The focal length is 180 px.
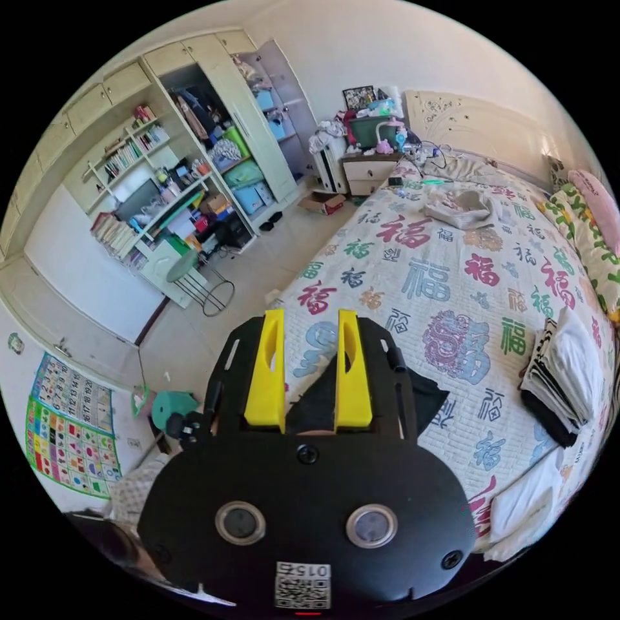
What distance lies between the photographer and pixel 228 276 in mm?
1702

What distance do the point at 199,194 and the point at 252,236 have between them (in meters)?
0.76

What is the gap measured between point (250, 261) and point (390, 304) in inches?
61.17

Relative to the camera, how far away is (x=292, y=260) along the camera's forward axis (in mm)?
1488

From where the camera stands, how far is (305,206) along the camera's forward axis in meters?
1.69

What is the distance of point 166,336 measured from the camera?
5.261 ft

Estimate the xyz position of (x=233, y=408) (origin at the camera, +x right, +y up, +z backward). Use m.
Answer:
(-0.030, -0.036, -0.061)

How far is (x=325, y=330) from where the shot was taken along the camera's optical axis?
0.50 m

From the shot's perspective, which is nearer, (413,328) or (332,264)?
(413,328)

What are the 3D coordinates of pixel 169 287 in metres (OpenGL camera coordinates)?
(-1.423, 0.272, -1.493)

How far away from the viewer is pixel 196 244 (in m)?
1.74

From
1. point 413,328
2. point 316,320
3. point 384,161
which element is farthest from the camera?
point 384,161

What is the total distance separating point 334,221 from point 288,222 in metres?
0.57

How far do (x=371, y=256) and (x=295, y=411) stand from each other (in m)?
0.53

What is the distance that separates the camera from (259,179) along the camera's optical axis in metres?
1.70

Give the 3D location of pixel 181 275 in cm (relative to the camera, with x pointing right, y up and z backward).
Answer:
(-94.0, 28.6, -111.2)

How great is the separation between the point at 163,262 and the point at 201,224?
700 millimetres

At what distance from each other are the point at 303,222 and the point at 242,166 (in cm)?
95.8

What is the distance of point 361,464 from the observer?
1.61 inches

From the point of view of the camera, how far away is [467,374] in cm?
30.4

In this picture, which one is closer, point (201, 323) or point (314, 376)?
point (314, 376)

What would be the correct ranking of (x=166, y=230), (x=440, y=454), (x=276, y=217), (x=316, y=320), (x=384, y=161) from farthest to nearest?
(x=276, y=217) → (x=166, y=230) → (x=384, y=161) → (x=316, y=320) → (x=440, y=454)

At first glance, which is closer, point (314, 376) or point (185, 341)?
point (314, 376)
